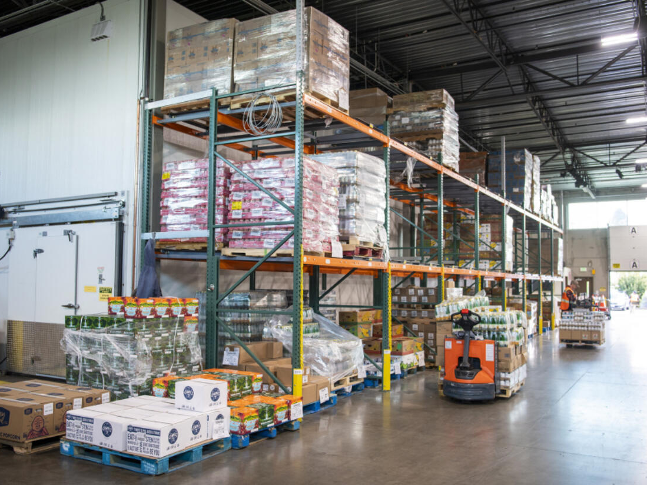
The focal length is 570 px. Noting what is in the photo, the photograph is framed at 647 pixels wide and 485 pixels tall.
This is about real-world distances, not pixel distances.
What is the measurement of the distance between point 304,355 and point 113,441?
10.1ft

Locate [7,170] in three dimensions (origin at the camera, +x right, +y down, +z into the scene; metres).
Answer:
(-5.58, -1.27, 10.00)

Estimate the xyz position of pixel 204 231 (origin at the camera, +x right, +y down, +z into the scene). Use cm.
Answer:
(-152, -14, 725)

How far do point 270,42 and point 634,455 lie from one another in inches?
234

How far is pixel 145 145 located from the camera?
26.2 feet

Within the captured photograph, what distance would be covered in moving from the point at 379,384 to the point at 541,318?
13.0 metres

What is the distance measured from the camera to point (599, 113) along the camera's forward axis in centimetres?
1819

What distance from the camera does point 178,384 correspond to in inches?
198

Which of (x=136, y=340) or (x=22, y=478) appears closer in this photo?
(x=22, y=478)

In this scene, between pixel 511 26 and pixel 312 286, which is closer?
pixel 312 286

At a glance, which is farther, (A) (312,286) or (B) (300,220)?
(A) (312,286)

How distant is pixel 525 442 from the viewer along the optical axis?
5785mm

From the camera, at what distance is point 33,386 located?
5.88m

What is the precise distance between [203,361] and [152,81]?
4.08 m

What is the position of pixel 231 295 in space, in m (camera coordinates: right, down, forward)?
(-1.28, 0.73, 7.88)

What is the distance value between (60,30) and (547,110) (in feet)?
46.9

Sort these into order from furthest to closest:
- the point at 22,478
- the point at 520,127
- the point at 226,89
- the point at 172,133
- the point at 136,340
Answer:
the point at 520,127 → the point at 172,133 → the point at 226,89 → the point at 136,340 → the point at 22,478

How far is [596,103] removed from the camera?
17280 mm

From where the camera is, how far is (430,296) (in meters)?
12.5

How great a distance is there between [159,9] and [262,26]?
86.1 inches

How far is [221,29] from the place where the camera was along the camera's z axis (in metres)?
7.37

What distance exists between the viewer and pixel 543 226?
79.3 feet

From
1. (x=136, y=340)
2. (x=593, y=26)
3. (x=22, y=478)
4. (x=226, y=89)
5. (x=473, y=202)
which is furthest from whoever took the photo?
(x=473, y=202)
